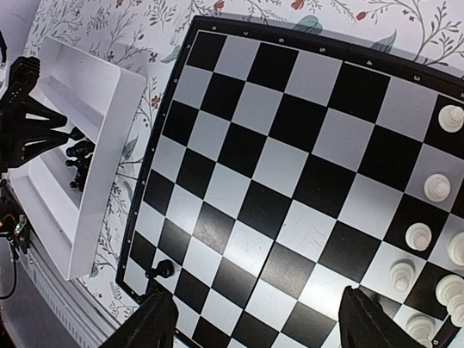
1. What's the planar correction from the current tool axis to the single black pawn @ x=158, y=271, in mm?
left 79, then down 96
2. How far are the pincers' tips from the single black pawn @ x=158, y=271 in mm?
161
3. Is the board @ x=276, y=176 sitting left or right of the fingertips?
right
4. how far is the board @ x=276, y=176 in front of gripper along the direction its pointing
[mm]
108
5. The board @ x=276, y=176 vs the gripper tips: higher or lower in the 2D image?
higher
